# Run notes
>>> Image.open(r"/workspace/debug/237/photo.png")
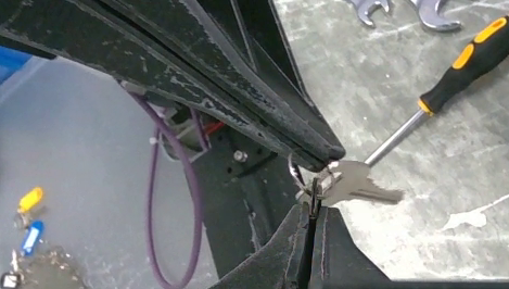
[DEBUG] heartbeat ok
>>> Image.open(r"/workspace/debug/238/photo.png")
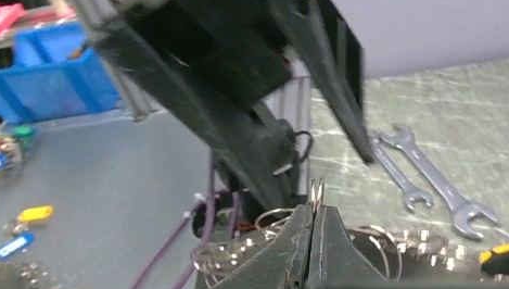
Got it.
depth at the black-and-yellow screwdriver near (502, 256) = 42.6 cm
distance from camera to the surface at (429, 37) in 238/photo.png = 73.2 cm
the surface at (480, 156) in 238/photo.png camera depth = 57.1 cm
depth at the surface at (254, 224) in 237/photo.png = 46.7 cm
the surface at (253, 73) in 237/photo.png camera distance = 14.4 cm
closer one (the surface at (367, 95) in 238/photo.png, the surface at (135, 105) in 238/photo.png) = the surface at (367, 95) in 238/photo.png
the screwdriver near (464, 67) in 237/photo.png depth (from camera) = 35.8 cm
